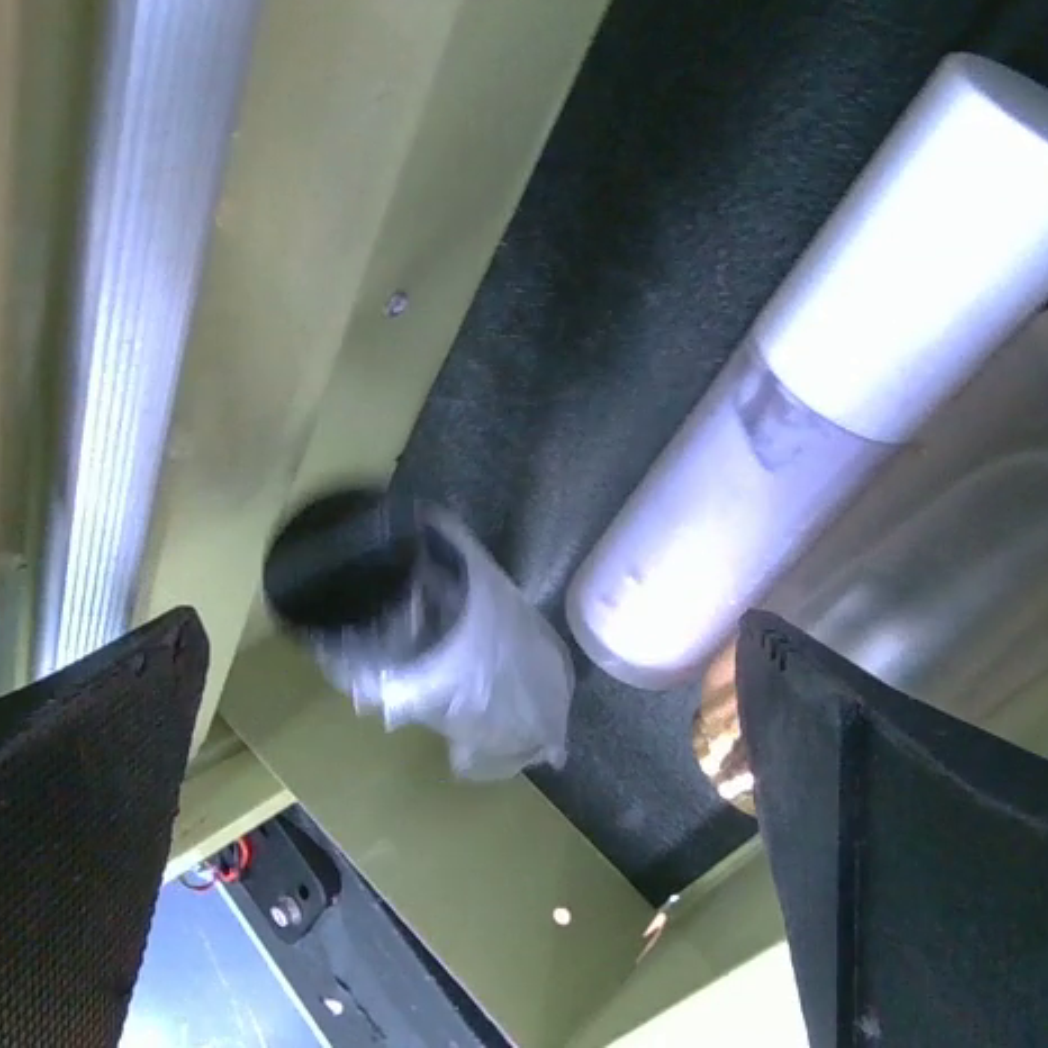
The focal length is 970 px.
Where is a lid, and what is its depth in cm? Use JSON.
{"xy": [1001, 183], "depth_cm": 11.4}
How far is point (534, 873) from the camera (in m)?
0.249
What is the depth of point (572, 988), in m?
0.234
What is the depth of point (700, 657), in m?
0.177
